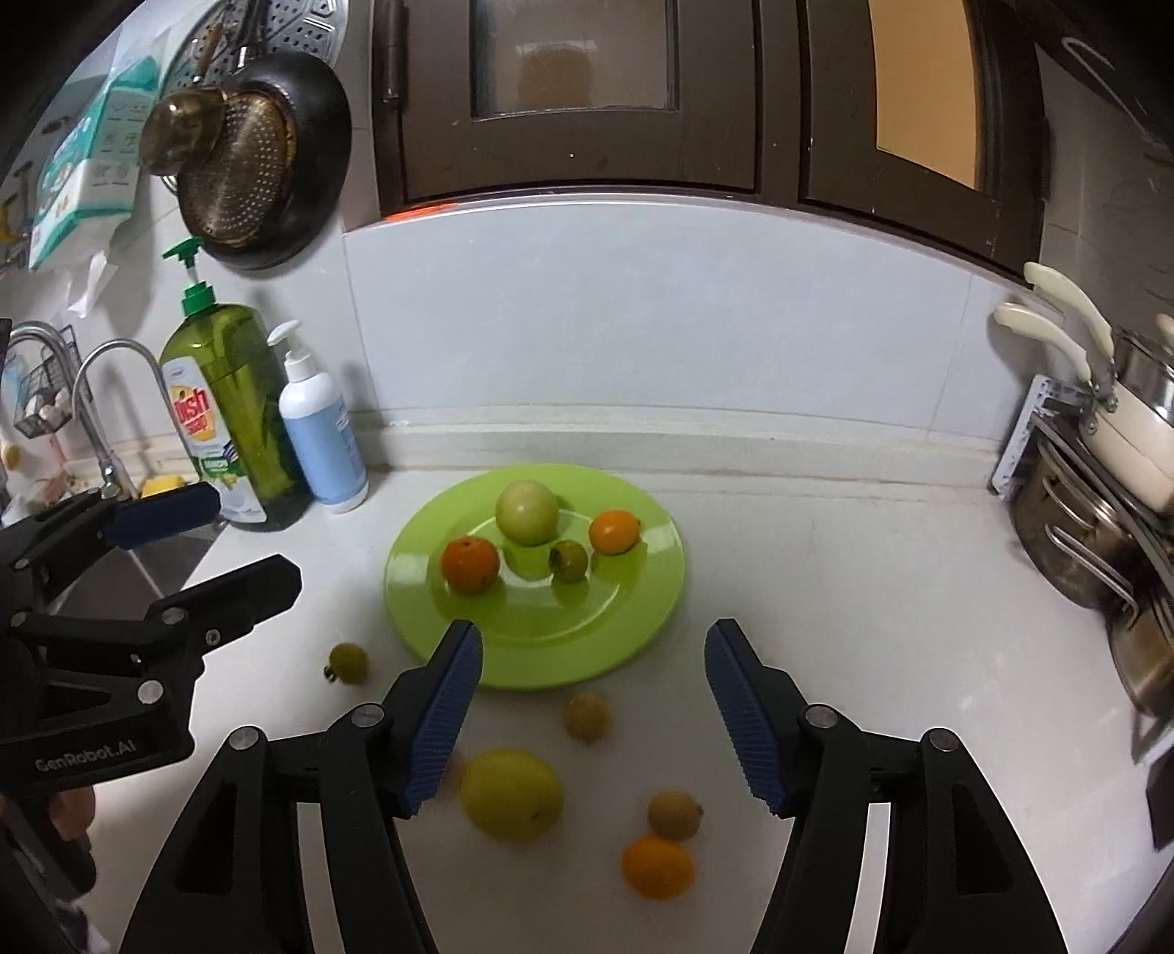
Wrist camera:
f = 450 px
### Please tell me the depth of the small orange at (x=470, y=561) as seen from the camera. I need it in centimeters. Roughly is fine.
30 cm.

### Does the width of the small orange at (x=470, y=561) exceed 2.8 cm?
Yes.

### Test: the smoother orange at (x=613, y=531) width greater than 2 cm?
Yes.

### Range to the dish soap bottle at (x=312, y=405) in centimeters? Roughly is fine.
32 cm.

